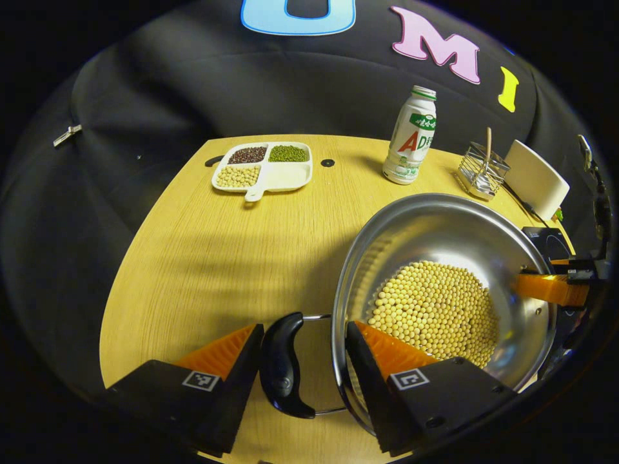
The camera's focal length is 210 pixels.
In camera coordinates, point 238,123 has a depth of 46 cm.
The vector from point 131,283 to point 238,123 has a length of 49 cm.
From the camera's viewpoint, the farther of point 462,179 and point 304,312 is point 462,179.
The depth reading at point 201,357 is 8 cm.
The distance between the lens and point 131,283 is 18 cm.
